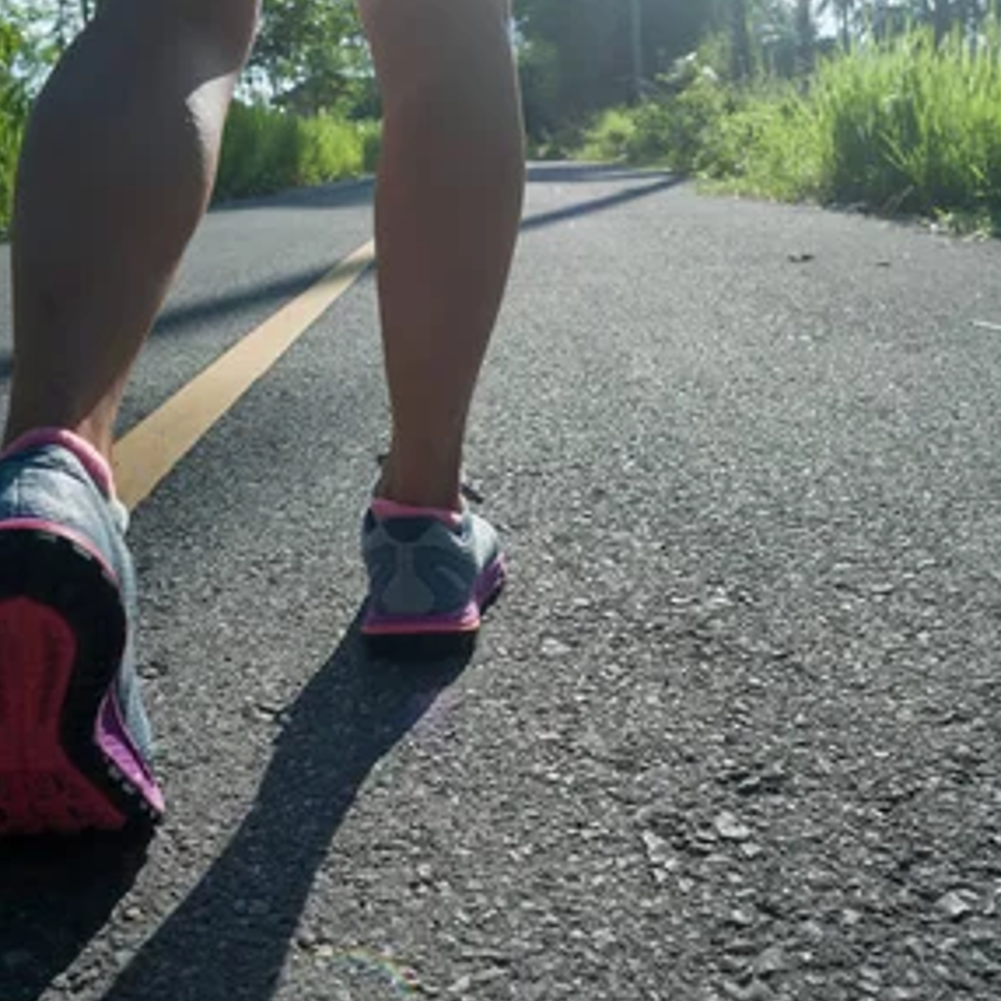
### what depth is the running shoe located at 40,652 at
Around 61.9 centimetres.

